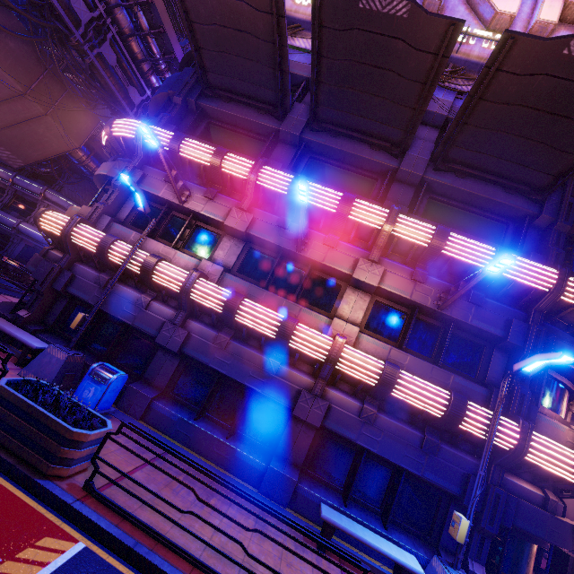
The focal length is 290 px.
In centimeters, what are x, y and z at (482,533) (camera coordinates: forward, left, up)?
(734, -499, -630)

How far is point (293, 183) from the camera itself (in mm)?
9875

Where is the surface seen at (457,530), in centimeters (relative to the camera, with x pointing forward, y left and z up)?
(657, -391, -558)

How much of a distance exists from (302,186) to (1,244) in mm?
41416

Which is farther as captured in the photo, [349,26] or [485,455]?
[349,26]

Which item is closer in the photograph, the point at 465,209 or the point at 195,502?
the point at 195,502

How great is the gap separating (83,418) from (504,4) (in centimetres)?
1833

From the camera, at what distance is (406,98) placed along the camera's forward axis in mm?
9312

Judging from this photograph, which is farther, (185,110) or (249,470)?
(185,110)

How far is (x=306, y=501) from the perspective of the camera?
7953mm

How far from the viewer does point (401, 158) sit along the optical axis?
10969mm

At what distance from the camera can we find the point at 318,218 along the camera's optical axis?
10352 mm

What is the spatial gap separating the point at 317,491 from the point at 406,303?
6.30 meters

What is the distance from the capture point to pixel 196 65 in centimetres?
1134

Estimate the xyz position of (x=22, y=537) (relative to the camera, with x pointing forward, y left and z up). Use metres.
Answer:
(3.97, 3.65, -3.47)

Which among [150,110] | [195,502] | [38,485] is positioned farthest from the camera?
[150,110]

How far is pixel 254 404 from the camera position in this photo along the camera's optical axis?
944 centimetres

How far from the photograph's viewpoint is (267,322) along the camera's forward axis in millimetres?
8633

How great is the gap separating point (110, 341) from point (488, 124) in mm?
14535

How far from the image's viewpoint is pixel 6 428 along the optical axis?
5.14 meters

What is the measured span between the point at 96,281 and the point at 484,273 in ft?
39.8

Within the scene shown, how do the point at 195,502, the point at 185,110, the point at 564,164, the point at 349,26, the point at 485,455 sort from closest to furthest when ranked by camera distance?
the point at 195,502 < the point at 485,455 < the point at 349,26 < the point at 564,164 < the point at 185,110

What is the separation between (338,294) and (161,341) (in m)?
6.16
